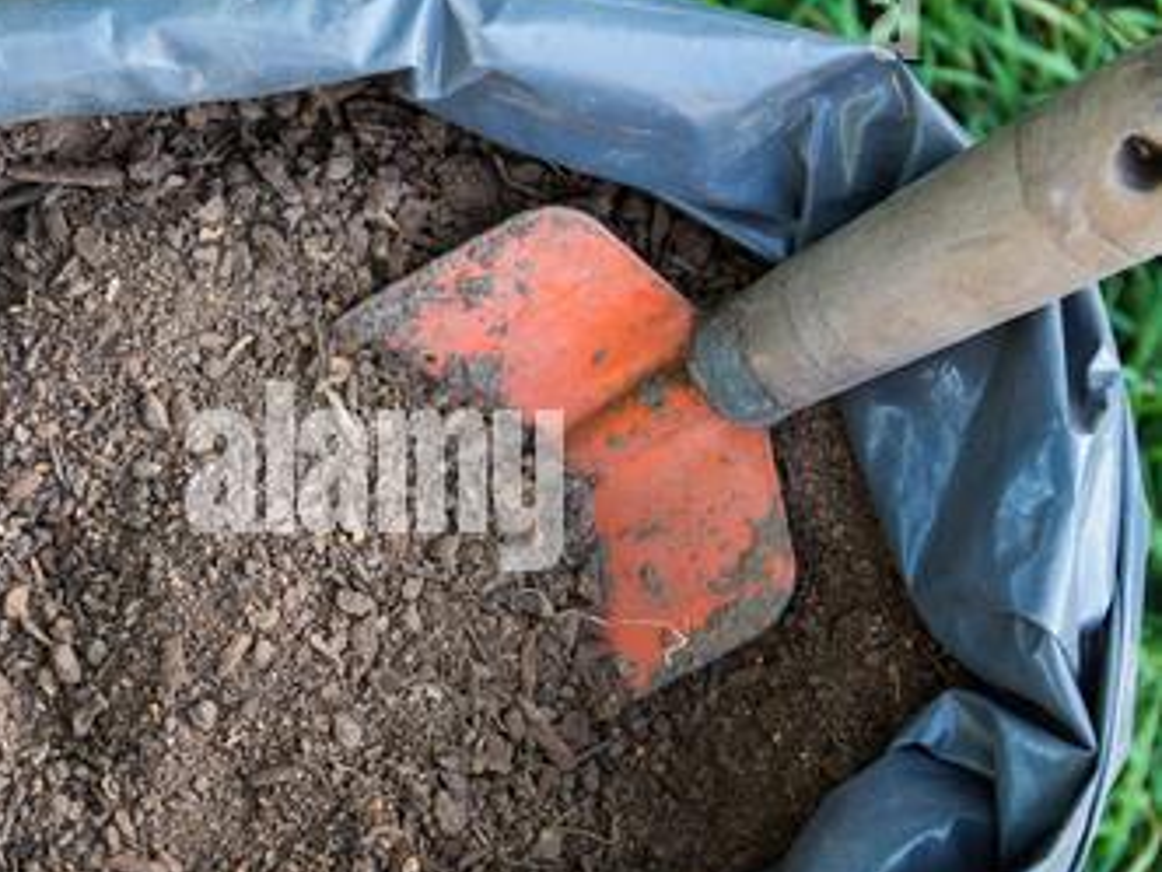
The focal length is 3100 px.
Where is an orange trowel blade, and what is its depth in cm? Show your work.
Pixel: (614, 421)
Edges: (474, 239), (761, 632)
Size in pixels = √((761 − 474)² + (632 − 239)²) = 487 px
Actual size ≈ 11.0 cm
Depth = focal length × actual size / size in pixels = 3100 × 11.0 / 487 = 70.0 cm
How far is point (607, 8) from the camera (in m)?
0.656
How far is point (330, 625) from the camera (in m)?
0.687
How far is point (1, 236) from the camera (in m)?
0.698
